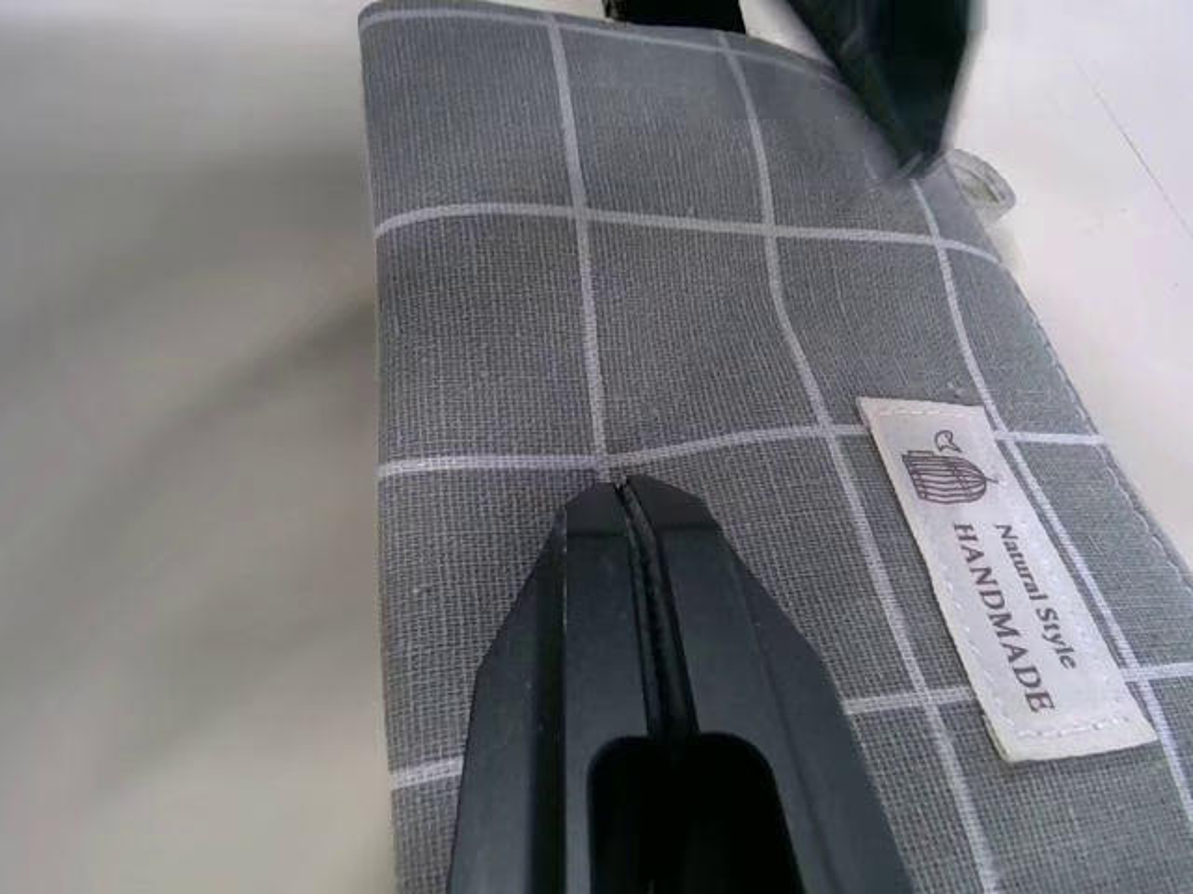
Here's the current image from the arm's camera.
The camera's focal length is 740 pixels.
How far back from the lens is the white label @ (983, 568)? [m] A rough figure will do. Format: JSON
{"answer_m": 0.10}
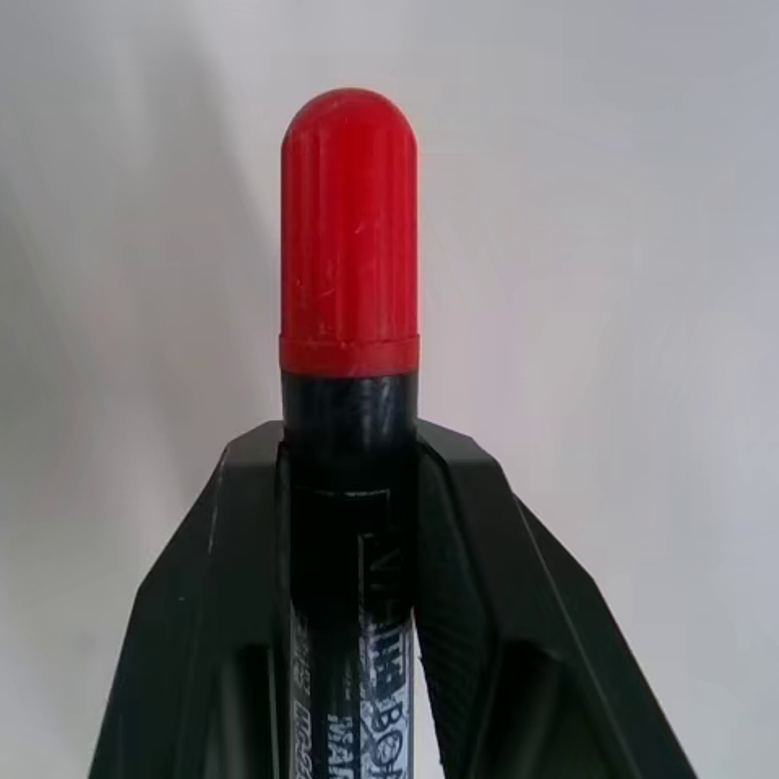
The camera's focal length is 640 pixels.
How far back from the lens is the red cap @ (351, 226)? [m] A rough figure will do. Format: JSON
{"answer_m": 0.07}
